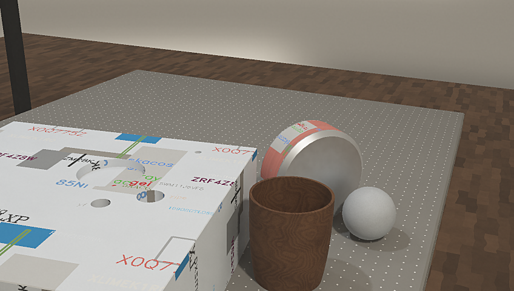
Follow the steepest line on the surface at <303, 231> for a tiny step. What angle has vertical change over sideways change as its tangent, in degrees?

89 deg

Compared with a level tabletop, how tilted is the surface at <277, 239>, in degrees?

88 deg

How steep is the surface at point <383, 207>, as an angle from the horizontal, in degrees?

51 deg

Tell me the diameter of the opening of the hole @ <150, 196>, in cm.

2 cm

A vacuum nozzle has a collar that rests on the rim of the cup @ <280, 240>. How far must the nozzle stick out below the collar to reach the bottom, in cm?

6 cm

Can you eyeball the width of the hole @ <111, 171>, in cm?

5 cm

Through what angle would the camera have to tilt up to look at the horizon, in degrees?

21 deg

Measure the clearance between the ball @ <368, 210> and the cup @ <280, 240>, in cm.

4 cm

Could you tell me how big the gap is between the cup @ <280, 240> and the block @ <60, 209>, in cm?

1 cm

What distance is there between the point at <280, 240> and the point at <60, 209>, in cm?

14 cm

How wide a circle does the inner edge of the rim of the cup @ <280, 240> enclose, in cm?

5 cm

